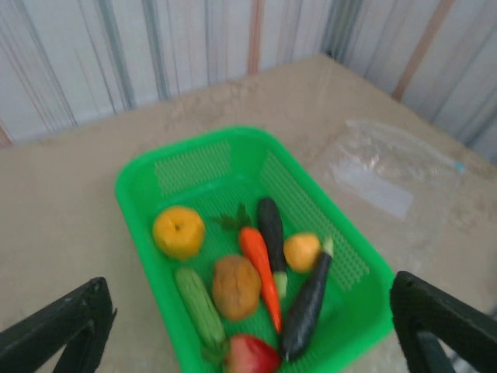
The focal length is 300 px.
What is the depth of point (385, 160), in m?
0.631
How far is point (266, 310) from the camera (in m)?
0.417
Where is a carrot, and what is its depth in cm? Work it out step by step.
Location: (251, 240)
Edges: (246, 226), (280, 329)
Apparent span = √((280 - 246)² + (329 - 226)²) = 108 px
True span ≈ 14.8 cm
Depth = focal length · true span / apparent span = 300 · 14.8 / 108 = 41.1 cm
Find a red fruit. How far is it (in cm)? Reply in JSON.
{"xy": [251, 355], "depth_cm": 33.6}
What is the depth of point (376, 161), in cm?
62.8
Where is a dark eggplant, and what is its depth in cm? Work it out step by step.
Location: (303, 315)
Edges: (296, 296), (322, 303)
Apparent span = √((322 - 296)² + (303 - 296)²) = 27 px
True span ≈ 3.4 cm
Depth = focal length · true span / apparent span = 300 · 3.4 / 27 = 37.8 cm
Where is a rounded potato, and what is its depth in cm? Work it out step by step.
Location: (237, 280)
Edges: (236, 255), (236, 320)
Apparent span = 320 - 255 = 65 px
True span ≈ 8.3 cm
Depth = focal length · true span / apparent span = 300 · 8.3 / 65 = 38.3 cm
